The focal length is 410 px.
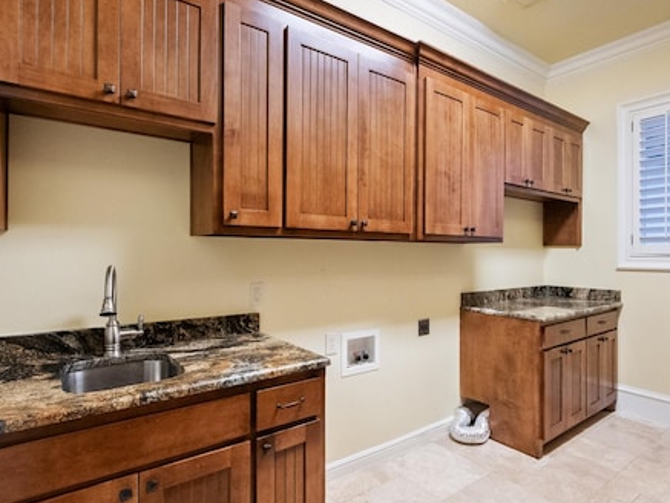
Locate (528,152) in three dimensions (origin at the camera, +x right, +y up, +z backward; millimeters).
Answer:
(1427, 723, -2965)

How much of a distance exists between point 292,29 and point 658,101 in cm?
294

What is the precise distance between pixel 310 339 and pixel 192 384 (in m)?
1.05

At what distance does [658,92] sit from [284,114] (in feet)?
9.94

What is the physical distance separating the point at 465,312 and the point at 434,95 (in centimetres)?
154

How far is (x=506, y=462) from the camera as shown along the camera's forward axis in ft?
8.23

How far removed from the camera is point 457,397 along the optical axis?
3.03 meters

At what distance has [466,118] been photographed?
257 cm

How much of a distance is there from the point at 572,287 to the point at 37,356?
3775mm

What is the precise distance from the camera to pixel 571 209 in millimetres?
3557

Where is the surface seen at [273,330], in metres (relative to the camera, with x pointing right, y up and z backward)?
(-0.31, -0.42, -2.18)

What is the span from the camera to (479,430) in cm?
277

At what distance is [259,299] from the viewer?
2.14 metres

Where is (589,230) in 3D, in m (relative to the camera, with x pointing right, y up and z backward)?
(2.21, 0.18, -3.45)

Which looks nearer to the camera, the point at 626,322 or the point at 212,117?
the point at 212,117

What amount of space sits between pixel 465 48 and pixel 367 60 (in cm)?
142

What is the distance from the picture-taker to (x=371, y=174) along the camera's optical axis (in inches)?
84.0

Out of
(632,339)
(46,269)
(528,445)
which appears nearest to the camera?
(46,269)

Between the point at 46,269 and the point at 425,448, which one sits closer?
the point at 46,269

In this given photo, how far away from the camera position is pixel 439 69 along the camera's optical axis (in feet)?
8.05

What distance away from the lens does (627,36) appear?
3.14m

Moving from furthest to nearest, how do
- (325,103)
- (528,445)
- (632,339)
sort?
(632,339)
(528,445)
(325,103)
